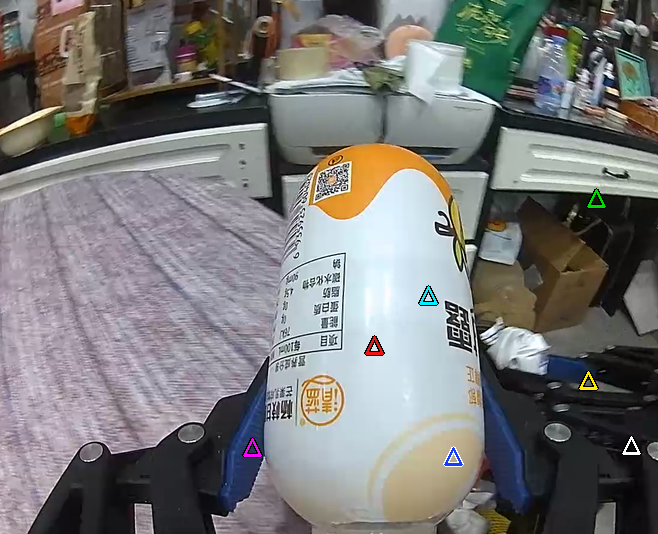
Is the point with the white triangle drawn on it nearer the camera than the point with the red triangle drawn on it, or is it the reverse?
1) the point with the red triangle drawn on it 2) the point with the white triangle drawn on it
1
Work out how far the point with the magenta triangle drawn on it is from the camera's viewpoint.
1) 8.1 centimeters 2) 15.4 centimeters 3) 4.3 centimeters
1
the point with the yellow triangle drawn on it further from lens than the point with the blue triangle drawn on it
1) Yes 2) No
1
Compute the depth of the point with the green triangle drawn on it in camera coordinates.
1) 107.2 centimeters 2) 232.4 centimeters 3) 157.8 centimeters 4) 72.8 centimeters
1
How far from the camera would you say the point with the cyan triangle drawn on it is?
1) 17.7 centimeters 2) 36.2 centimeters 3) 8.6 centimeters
3
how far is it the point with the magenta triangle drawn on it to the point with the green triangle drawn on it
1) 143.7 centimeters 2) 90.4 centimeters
1
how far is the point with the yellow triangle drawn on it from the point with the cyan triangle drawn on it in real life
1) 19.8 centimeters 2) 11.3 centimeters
1
